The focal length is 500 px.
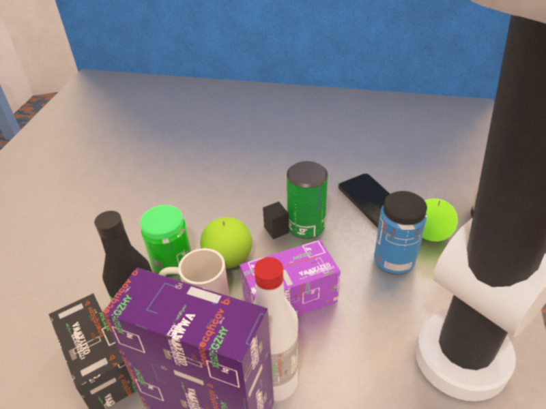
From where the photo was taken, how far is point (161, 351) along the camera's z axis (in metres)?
0.512

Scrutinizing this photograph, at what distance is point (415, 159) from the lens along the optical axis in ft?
3.294

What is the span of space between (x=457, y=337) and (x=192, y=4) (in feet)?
3.039

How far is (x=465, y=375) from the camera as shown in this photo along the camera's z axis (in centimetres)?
62.6

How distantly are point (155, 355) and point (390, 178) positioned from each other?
0.599 metres

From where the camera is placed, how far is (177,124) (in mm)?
1126

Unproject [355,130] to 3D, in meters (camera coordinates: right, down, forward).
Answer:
(0.179, -0.161, 1.086)

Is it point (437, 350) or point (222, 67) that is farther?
point (222, 67)

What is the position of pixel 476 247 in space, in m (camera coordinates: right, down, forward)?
(0.203, 0.043, 0.498)

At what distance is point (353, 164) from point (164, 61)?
0.589 meters

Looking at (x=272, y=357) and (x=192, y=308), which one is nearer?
(x=192, y=308)

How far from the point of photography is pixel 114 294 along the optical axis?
621 mm

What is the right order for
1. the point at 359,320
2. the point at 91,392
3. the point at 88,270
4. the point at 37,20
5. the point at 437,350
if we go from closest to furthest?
1. the point at 91,392
2. the point at 437,350
3. the point at 359,320
4. the point at 88,270
5. the point at 37,20

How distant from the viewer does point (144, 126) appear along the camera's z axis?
3.689ft

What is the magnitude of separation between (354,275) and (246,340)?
0.354m

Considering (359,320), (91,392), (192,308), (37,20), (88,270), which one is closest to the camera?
(192,308)

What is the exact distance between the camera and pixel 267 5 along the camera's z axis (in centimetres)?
112.0

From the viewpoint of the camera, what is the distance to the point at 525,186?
1.286ft

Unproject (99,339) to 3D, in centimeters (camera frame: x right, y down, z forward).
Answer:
(-22.0, 17.2, 63.6)

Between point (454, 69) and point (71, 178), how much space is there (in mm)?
865

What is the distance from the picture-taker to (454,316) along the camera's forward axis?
59.8 cm

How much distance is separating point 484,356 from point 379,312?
0.167 meters

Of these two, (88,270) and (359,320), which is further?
(88,270)
